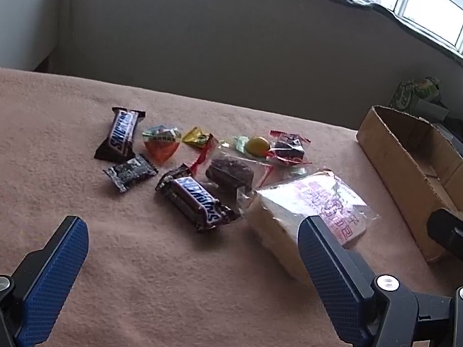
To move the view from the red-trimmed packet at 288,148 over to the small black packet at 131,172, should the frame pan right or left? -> left
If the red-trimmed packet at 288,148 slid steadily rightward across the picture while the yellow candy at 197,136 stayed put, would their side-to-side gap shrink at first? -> no
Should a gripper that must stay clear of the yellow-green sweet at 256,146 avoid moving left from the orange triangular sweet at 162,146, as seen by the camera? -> no
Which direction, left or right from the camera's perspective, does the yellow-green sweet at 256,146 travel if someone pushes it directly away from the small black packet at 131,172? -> right
